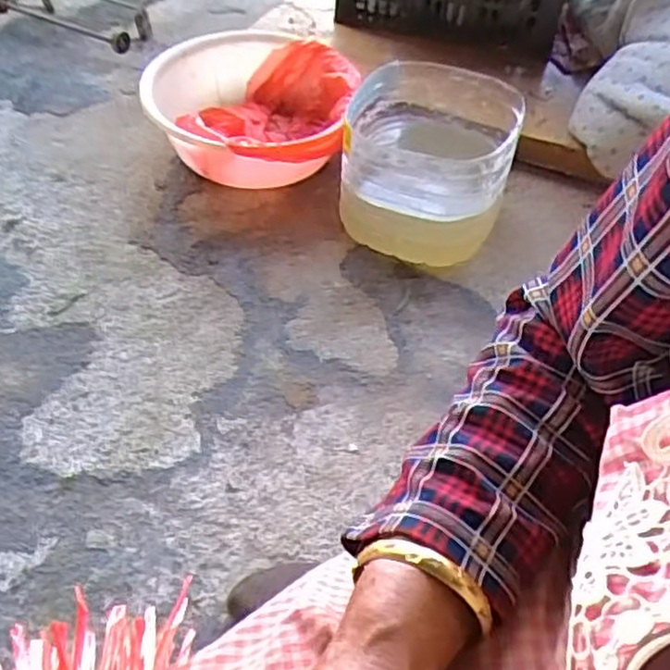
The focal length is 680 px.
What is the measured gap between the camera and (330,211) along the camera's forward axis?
1.140m

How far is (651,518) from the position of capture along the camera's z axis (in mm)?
240

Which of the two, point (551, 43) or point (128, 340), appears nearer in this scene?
point (128, 340)

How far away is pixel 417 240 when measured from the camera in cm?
100.8

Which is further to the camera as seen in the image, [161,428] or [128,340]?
[128,340]

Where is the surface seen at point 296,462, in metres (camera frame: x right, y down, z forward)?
(-0.047, 0.156, 0.836)

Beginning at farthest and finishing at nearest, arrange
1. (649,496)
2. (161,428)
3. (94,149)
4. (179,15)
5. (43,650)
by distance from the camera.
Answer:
(179,15) > (94,149) > (161,428) > (43,650) > (649,496)

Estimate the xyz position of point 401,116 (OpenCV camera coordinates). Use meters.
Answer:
(0.106, -0.351, 1.093)

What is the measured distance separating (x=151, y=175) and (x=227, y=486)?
60.8 cm

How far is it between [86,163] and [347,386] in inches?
25.19

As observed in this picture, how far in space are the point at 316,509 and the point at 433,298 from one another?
0.367 meters

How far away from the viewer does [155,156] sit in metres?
1.201

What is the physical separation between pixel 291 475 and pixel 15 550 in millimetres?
313

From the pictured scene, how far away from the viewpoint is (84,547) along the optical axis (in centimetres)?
75.1

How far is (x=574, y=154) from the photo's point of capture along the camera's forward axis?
1145 millimetres

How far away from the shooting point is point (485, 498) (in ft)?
1.007

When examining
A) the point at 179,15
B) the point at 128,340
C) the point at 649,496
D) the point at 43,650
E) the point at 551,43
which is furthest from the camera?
the point at 179,15

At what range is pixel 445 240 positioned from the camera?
1008 millimetres

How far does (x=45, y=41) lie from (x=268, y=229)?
0.743 meters

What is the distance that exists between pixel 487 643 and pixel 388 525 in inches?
2.56

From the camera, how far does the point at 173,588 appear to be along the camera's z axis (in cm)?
72.8

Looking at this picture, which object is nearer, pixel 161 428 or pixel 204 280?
pixel 161 428

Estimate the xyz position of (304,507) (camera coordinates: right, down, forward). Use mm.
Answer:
(-35, 202, 799)
